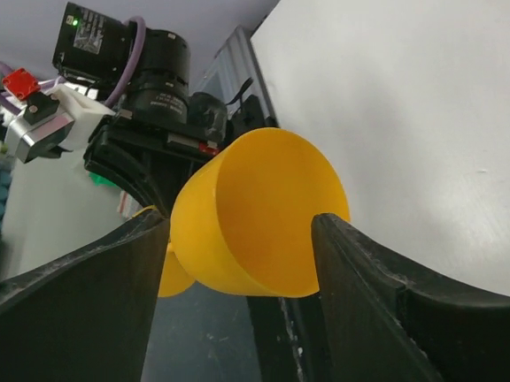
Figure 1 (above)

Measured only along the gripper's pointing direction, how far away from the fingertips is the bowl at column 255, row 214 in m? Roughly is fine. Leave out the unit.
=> 0.02
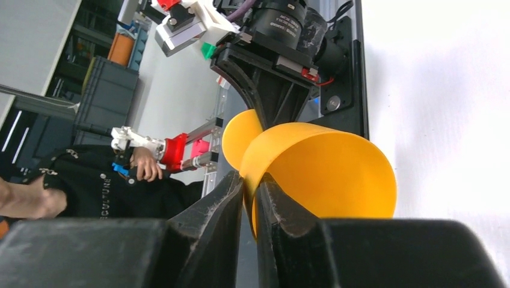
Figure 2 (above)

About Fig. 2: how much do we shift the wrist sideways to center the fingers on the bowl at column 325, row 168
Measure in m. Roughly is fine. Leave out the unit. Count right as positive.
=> 0.05
